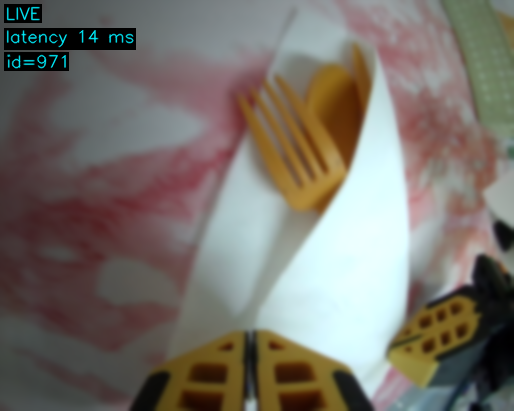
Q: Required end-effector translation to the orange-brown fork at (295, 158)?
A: The orange-brown fork at (295, 158) is 2.2 cm to the right, 5.6 cm up and 2.7 cm forward.
